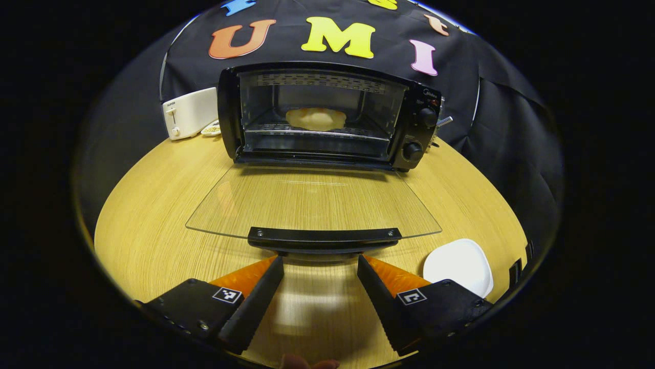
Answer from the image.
Nearer to camera: the spot at pixel <397, 276>, or the door handle? Reply in plain English. If it isn't there, say "None".
=> The spot at pixel <397, 276> is closer.
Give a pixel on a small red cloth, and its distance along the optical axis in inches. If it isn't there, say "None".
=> None
Please report the distance between the lens and the spot at pixel <319, 156>. Give it in inches. Roughly is fine. Reply in plain English.
=> The camera is 10 inches from the spot at pixel <319, 156>.
